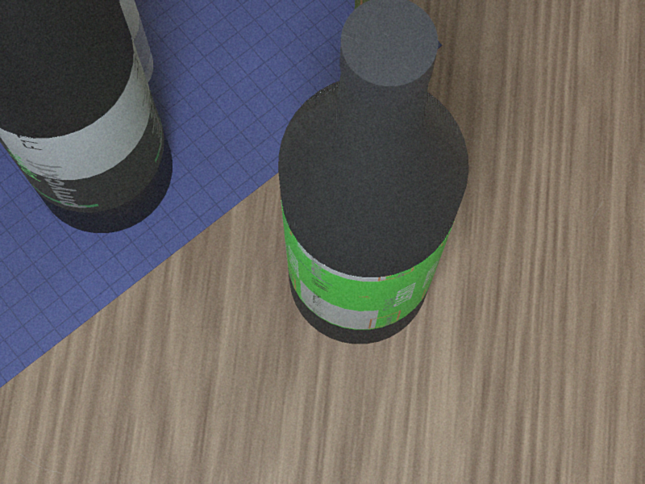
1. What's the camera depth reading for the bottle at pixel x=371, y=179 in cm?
About 44.3 centimeters.
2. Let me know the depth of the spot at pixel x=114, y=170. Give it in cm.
58.8 centimeters, roughly.
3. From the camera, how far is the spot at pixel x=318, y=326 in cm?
About 64.6 centimeters.
